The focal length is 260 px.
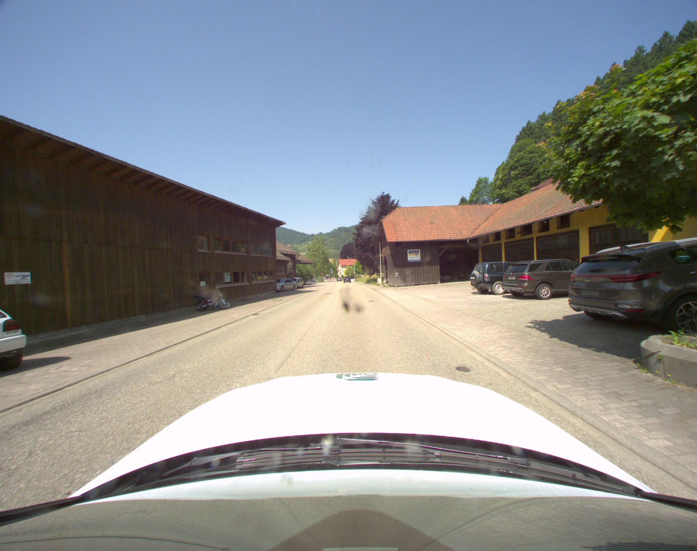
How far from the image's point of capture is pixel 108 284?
37.7 feet

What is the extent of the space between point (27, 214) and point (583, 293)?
54.9 ft

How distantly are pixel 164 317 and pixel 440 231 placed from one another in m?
23.6

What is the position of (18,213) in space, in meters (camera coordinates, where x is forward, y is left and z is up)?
(8.83, 11.33, 2.02)

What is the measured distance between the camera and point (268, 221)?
2439 cm

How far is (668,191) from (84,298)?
16470 mm

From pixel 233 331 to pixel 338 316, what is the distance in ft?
11.7

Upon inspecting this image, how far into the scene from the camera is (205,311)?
1530cm

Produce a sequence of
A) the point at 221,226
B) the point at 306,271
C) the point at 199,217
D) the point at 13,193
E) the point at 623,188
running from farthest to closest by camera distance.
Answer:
the point at 306,271, the point at 221,226, the point at 199,217, the point at 13,193, the point at 623,188

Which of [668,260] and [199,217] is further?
[199,217]

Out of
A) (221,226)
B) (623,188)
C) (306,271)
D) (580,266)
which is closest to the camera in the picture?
(623,188)

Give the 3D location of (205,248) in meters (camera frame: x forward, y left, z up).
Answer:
(17.60, 10.01, 1.65)

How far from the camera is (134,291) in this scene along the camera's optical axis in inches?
495

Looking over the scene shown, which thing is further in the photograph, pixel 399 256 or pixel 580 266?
pixel 399 256

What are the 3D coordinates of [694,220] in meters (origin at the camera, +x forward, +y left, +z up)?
(10.98, -14.35, 2.24)

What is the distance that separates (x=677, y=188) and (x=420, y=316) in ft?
22.5

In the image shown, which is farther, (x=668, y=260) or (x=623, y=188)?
(x=668, y=260)

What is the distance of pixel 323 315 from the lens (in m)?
10.0

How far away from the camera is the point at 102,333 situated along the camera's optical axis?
1046 centimetres

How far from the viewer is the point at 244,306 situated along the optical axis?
15420 mm

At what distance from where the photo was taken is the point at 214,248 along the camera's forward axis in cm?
1803

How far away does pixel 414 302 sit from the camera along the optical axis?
13.7 metres

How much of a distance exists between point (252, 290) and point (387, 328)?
17758 millimetres
